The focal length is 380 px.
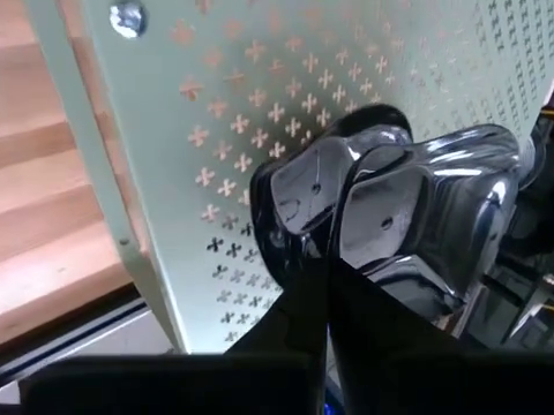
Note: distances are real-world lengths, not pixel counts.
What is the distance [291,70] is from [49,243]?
21.2cm

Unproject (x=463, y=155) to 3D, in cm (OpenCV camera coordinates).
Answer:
(6.6, -1.9, 13.0)

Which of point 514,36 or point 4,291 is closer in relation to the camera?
point 514,36

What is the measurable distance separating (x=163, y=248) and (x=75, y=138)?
0.137m

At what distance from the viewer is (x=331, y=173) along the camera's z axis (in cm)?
12.5

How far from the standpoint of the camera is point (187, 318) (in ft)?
0.545

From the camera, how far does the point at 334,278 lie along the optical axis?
8.9cm

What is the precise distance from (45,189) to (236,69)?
178 millimetres

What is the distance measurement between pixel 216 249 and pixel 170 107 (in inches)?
2.49

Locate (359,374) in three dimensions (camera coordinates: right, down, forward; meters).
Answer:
(0.016, 0.032, 0.071)

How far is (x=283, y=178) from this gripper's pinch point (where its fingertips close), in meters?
0.038

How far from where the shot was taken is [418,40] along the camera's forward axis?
16.6 centimetres

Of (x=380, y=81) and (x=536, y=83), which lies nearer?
(x=380, y=81)

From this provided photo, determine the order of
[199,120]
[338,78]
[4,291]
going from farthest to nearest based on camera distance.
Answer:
[4,291] → [338,78] → [199,120]

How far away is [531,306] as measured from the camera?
95.18 inches

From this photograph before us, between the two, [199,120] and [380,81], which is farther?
[380,81]

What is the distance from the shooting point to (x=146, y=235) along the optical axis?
0.135m

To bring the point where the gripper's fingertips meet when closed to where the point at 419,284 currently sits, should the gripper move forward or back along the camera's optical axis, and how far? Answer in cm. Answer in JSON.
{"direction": "forward", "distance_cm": 3.0}

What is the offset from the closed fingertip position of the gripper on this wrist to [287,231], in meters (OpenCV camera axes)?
(-0.012, -0.010, 0.023)

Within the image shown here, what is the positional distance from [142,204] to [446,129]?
18.1 centimetres

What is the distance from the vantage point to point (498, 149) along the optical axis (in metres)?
0.134

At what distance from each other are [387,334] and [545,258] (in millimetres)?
2754

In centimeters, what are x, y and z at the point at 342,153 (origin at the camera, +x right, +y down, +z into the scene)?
(2.2, -1.8, 12.3)

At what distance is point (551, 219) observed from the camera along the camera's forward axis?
257.0 centimetres

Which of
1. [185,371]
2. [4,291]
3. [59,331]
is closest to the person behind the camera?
[185,371]

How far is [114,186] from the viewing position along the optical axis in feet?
0.863

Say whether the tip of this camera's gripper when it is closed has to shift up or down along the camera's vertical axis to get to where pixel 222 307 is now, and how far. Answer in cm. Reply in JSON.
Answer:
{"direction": "down", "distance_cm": 2.8}
